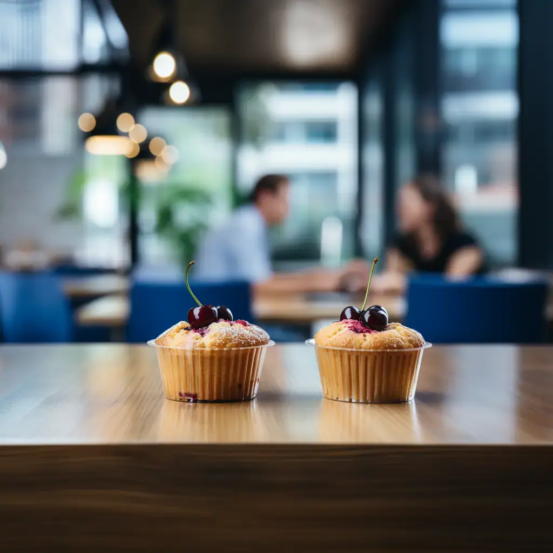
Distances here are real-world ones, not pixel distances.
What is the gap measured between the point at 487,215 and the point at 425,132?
101 centimetres

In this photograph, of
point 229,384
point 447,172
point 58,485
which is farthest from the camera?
point 447,172

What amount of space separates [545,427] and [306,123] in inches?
312

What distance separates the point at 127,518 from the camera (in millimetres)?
732

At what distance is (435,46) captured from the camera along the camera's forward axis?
568cm

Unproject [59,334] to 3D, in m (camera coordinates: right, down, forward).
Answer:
(-1.16, 0.31, 4.01)

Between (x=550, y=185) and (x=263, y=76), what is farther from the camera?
(x=263, y=76)

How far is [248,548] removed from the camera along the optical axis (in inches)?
28.9

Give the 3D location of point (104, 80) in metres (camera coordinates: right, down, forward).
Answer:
(-1.89, -2.16, 8.27)

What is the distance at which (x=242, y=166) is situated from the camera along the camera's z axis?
8531 mm

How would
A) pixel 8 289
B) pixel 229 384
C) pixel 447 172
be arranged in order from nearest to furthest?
1. pixel 229 384
2. pixel 8 289
3. pixel 447 172

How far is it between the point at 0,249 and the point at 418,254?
546cm

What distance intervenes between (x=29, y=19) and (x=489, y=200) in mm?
5289

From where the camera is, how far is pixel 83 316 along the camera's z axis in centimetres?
289

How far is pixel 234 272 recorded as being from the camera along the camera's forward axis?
4023mm

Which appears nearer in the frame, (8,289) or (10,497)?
(10,497)

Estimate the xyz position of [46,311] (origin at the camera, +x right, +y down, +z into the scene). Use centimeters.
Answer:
(-122, 18, 399)

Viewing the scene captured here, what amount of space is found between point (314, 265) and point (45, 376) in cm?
756

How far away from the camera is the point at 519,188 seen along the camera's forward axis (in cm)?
474

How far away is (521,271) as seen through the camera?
4.58 meters

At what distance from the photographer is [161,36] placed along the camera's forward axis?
13.3ft

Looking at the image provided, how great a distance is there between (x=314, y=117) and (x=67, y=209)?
9.65ft

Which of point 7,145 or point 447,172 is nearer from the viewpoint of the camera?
point 447,172
